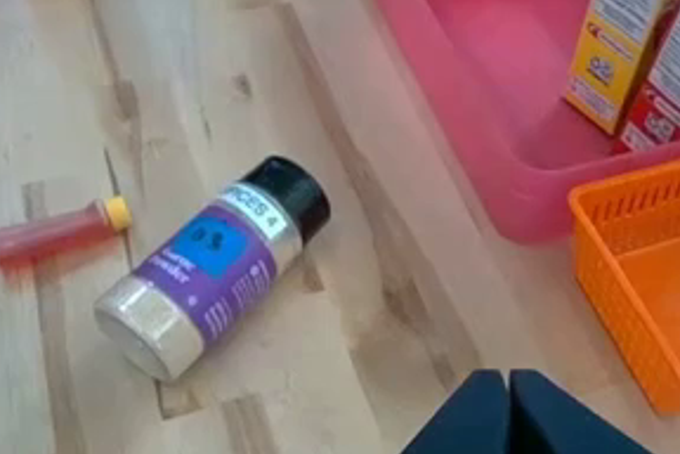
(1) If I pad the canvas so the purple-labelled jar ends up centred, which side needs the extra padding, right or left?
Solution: Left.
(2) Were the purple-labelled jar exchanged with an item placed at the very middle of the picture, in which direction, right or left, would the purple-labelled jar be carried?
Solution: Right.
